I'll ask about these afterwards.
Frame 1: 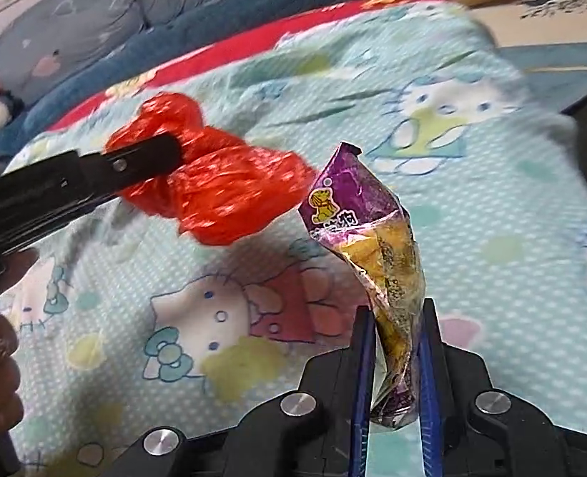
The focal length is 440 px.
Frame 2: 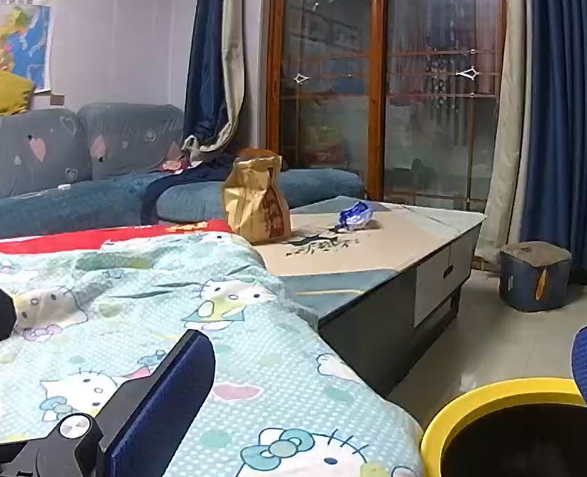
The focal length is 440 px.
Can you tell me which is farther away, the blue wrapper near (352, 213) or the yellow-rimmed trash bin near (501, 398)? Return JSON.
{"result": "blue wrapper"}

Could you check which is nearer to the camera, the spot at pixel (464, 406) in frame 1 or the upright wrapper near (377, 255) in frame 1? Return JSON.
{"result": "spot at pixel (464, 406) in frame 1"}

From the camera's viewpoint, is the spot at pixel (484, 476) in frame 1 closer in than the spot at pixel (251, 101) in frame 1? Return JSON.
{"result": true}

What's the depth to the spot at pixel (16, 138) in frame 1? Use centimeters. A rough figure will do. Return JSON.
{"result_cm": 176}

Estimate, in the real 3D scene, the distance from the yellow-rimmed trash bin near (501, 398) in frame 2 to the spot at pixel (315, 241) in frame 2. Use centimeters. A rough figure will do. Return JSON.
{"result_cm": 95}

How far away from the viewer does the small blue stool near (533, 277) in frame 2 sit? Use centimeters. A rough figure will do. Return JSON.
{"result_cm": 160}

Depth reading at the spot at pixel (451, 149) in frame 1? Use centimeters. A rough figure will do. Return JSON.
{"result_cm": 26}

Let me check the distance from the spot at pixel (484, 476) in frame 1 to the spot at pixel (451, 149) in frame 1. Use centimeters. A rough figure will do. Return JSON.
{"result_cm": 23}

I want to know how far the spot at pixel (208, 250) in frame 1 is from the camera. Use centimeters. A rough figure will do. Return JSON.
{"result_cm": 28}

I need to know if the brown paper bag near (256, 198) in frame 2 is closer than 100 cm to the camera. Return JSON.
{"result": false}

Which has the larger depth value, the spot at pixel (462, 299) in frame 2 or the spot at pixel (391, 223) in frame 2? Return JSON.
{"result": "spot at pixel (462, 299) in frame 2"}

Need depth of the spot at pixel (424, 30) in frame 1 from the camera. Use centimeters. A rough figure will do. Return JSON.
{"result_cm": 40}

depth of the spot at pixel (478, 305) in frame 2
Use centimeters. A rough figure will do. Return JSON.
{"result_cm": 176}

